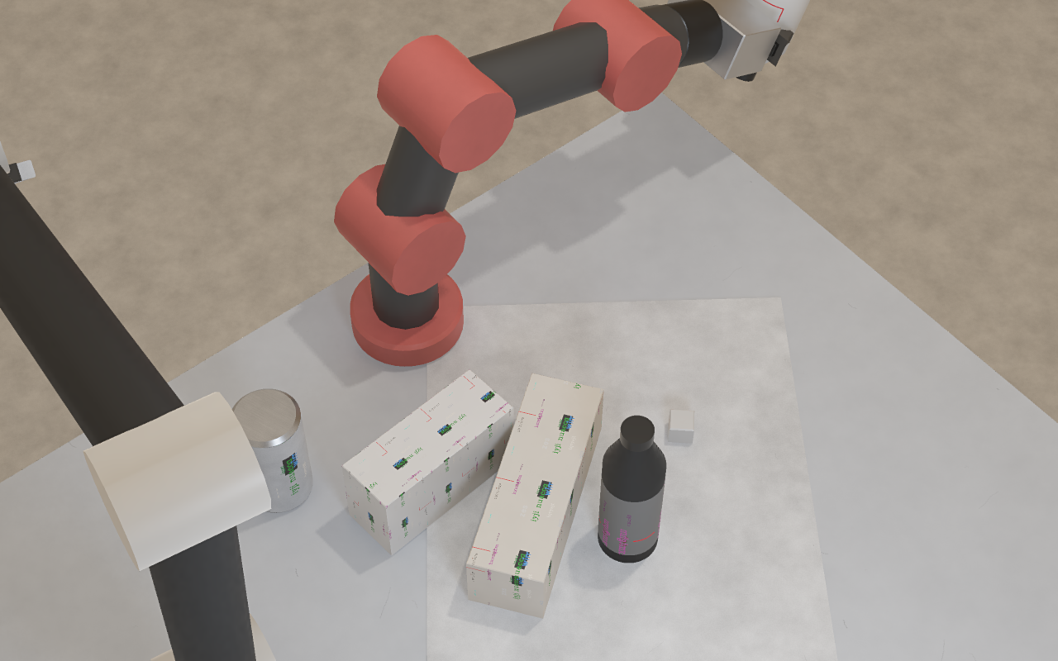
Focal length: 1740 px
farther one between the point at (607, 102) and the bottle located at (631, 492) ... The point at (607, 102)
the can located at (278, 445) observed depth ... 159 cm
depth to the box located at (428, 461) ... 161 cm
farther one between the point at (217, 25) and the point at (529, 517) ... The point at (217, 25)
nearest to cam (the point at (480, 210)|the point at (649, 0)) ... The point at (480, 210)
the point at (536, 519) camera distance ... 159 cm
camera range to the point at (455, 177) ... 164 cm
